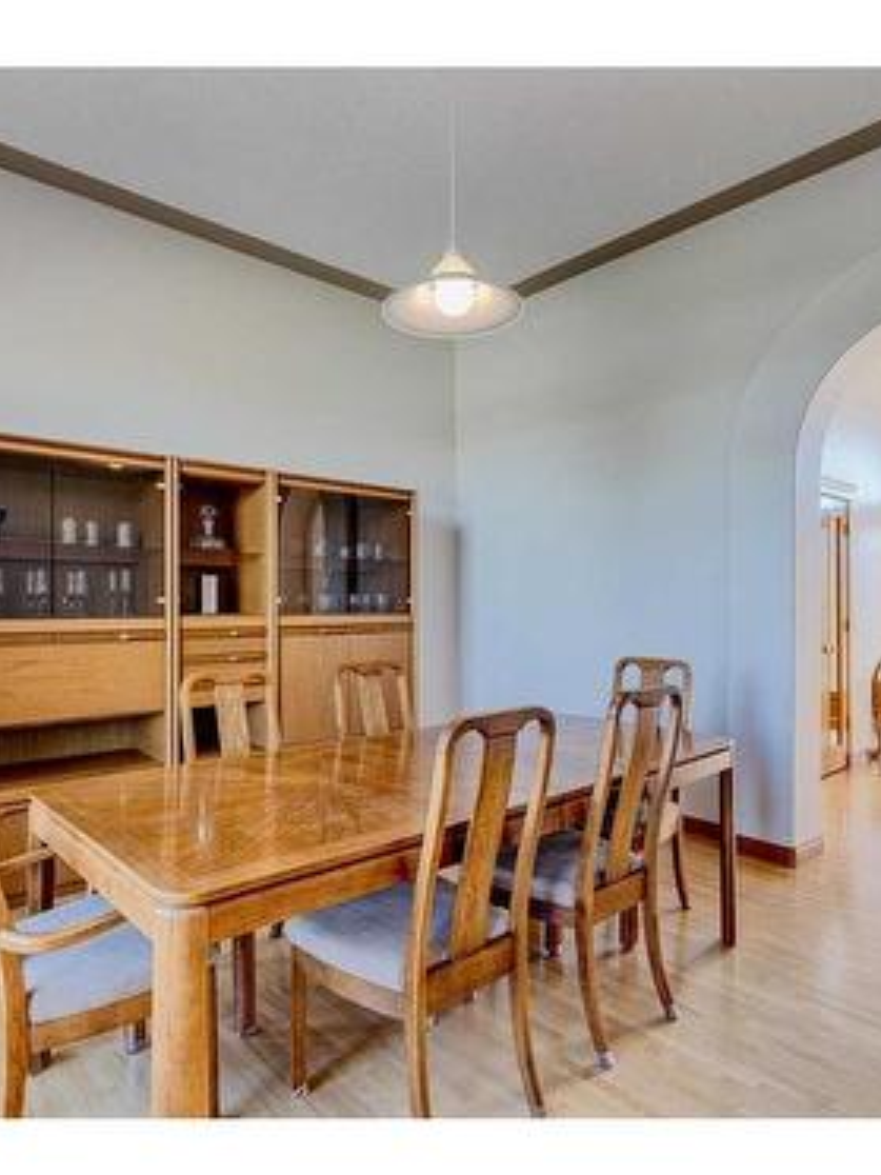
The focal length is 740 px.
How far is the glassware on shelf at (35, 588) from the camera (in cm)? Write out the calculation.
Edge pixels: (36, 565), (36, 617)
Actual size ≈ 22.1 cm
Size in pixels = 617 - 565 = 52 px
Distance from the camera = focal length * actual size / size in pixels = 740 * 22.1 / 52 = 314.5 cm
